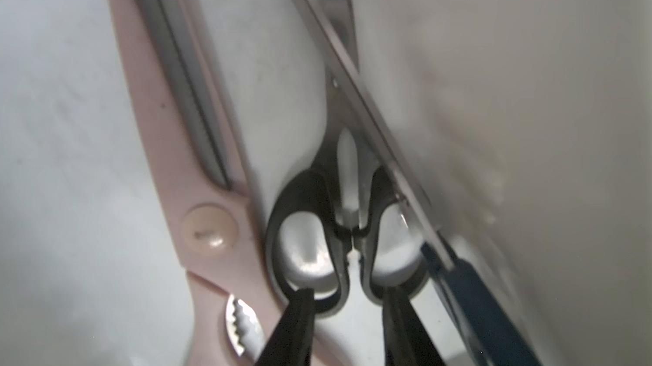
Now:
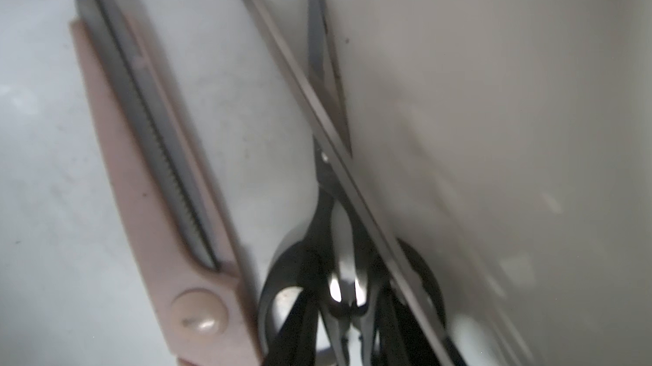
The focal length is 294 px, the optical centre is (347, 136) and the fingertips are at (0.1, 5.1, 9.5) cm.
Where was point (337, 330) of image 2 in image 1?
[340, 253]
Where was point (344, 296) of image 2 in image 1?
[347, 221]
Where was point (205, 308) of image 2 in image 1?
[217, 223]
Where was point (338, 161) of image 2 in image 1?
[349, 83]
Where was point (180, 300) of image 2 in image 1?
[192, 214]
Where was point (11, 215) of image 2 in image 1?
[16, 130]
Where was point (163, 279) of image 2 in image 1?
[177, 191]
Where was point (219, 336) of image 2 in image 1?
[229, 250]
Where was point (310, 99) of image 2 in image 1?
[323, 23]
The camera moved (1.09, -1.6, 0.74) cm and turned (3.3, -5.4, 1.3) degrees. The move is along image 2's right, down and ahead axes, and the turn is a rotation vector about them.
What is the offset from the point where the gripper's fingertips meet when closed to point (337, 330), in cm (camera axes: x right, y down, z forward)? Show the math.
Match in image 1: (340, 253)
Lens distortion: small
Without the rotation = (340, 253) rotated by (-3.3, 5.4, -1.3) degrees = (371, 273)
Shift in y = 273 − 330 = -57 px
Pixels from centre = 273 − 136 = 137 px
Depth = (focal length × move down − pixels from centre × move ahead) / shift = (294 × (-1.6) − 137 × 0.74) / (-57) = (-470.4 − 101.38) / (-57) = -571.78 / (-57) = 10.0 cm
Right of the camera ≈ -0.4 cm
Down from the camera ≈ 6.2 cm
Offset = (right, down, depth) − fingertips = (-0.4, 6.2, 10.0) − (0.1, 5.1, 9.5) = (-0.5, 1.1, 0.5) cm
Between the fingers? maybe
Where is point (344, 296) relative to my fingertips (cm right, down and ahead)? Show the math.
Match in image 1: (347, 221)
Lens distortion: small
Without the rotation = (347, 221) rotated by (-3.3, 5.4, -1.3) degrees = (377, 240)
Shift in y = 240 − 296 = -56 px
Pixels from centre = 240 − 136 = 104 px
Depth = (focal length × move down − pixels from centre × move ahead) / shift = (294 × (-1.6) − 104 × 0.74) / (-56) = (-470.4 − 76.96) / (-56) = -547.36 / (-56) = 9.8 cm
Right of the camera ≈ -0.1 cm
Down from the camera ≈ 5.0 cm
Offset = (right, down, depth) − fingertips = (-0.1, 5.0, 9.8) − (0.1, 5.1, 9.5) = (-0.2, -0.1, 0.3) cm
Between the fingers? yes
